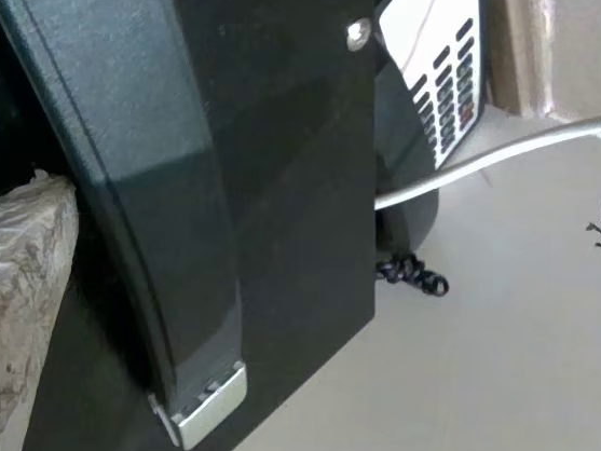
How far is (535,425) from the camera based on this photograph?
44.9 cm

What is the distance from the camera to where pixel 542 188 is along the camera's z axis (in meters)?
0.52

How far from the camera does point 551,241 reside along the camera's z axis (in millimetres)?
500

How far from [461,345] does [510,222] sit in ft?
0.33

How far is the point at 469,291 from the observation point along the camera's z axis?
0.50 meters

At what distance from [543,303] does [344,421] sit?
161 mm

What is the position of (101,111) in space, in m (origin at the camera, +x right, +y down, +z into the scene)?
(-0.037, -0.021, 0.130)

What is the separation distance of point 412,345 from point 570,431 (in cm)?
11.7

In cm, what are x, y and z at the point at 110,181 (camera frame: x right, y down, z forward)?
(-3.8, -0.9, 13.9)

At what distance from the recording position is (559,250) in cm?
49.5

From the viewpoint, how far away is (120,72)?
5.07 inches

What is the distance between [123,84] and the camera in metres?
0.13

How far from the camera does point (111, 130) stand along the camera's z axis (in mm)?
133

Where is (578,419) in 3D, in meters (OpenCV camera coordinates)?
(0.178, 0.124, 0.442)

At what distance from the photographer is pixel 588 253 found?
1.604 ft
